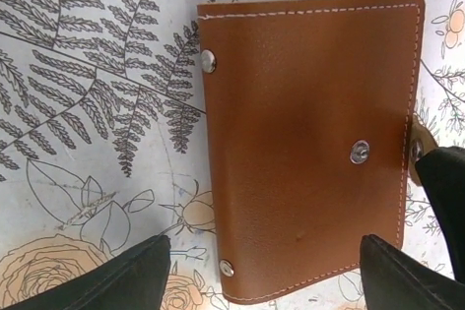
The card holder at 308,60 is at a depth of thirteen centimetres.
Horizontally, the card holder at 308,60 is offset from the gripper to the right.
